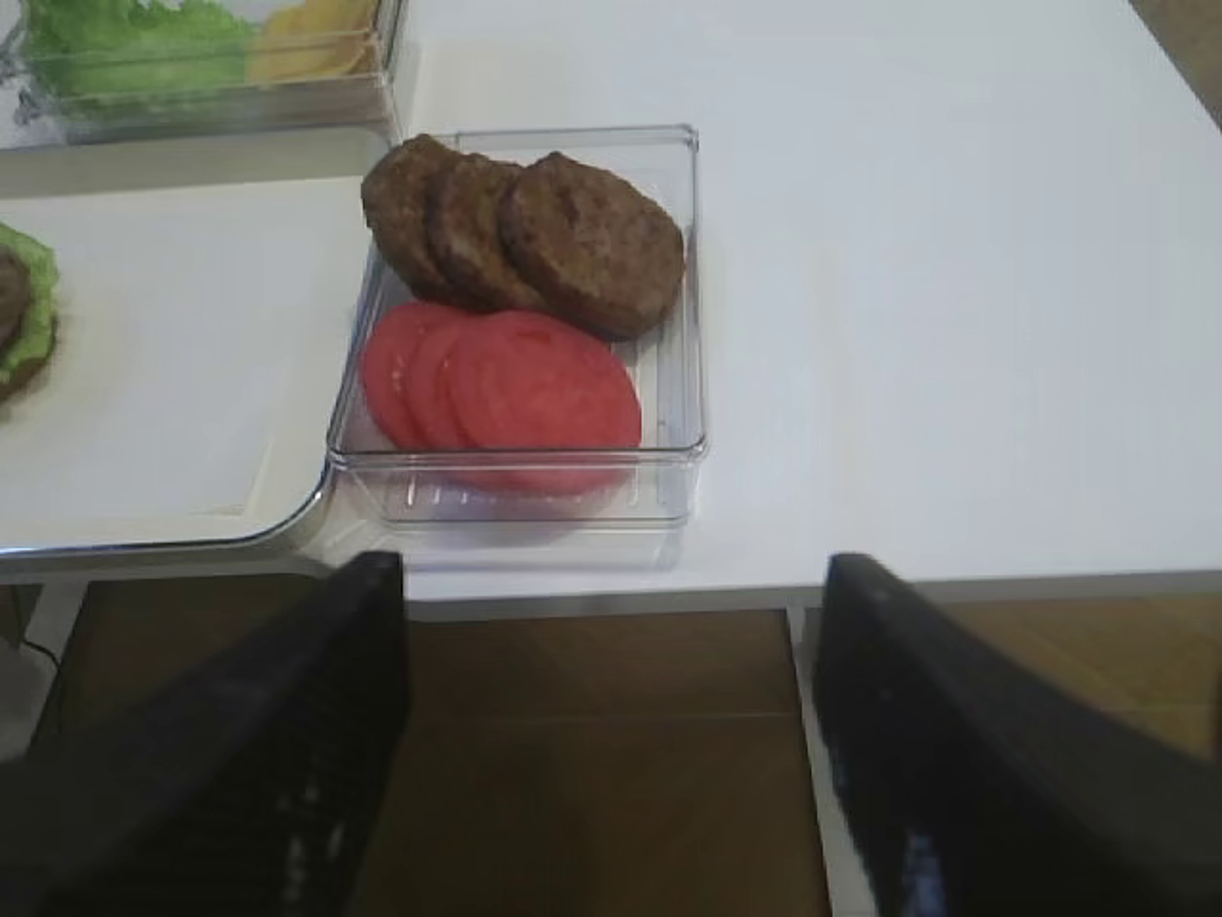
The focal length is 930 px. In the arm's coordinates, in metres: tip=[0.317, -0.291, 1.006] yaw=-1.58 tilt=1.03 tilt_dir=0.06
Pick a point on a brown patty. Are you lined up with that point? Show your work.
Brown patty: pixel (592, 243)
Where the gripper would land, going straight down: (676, 911)
Error right in the image ≈ -0.025 m
Error up in the image ≈ 0.252 m
Image right, in the arm's axes = (cos(yaw), sin(yaw)) = (cos(-1.58), sin(-1.58)) = (-0.009, -1.000)
Image up, in the arm's axes = (-sin(yaw), cos(yaw)) = (1.000, -0.009)
Move = error right * image right + error up * image up = -0.025 * (-0.009, -1.000) + 0.252 * (1.000, -0.009) = (0.252, 0.023) m
New position = tip + move = (0.317, -0.291) + (0.252, 0.023) = (0.569, -0.268) m
Length of the move = sqrt(0.252^2 + 0.023^2) = 0.253 m
Lined up (within 0.02 m)? 0.253 >= 0.02, so no
